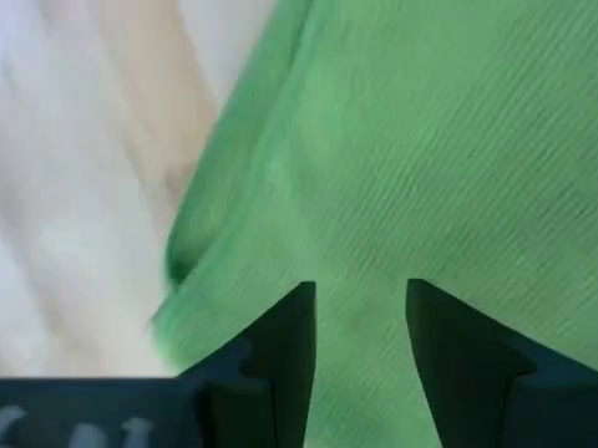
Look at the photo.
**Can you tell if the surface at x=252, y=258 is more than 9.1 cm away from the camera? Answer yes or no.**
Yes.

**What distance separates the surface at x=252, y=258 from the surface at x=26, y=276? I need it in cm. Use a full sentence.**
The 3D distance between the surface at x=252, y=258 and the surface at x=26, y=276 comes to 14.1 cm.

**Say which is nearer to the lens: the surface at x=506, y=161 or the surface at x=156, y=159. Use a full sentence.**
Weighing the surface at x=506, y=161 against the surface at x=156, y=159 for camera distance, the nearer is the surface at x=506, y=161.

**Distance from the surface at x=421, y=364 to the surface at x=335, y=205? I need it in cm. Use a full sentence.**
The surface at x=421, y=364 lies at a distance from the surface at x=335, y=205 of about 6.2 cm.

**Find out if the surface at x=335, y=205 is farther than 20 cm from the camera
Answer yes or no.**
No.

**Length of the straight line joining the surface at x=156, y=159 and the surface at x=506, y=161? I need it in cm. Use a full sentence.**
The Euclidean distance from the surface at x=156, y=159 to the surface at x=506, y=161 measures 12.6 cm.

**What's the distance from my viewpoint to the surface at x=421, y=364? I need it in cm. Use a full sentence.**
Measured from the camera, the surface at x=421, y=364 is 9.1 cm away.

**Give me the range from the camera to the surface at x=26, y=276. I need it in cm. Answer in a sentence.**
The camera's distance to the surface at x=26, y=276 comes out to 21.6 cm.

